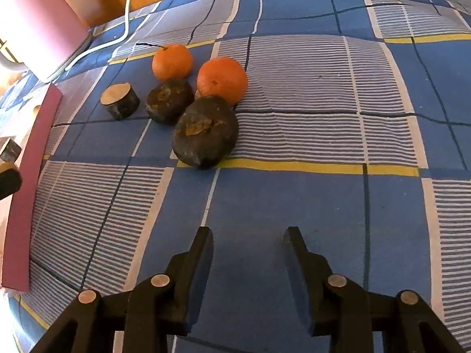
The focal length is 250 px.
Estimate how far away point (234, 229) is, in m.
0.13
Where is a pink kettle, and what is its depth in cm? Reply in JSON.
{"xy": [57, 26], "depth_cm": 29.0}
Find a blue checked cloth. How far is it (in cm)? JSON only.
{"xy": [411, 132], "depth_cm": 14.0}
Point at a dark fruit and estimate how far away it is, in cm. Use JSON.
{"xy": [205, 136], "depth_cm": 14.4}
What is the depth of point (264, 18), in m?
0.25
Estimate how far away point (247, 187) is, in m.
0.14
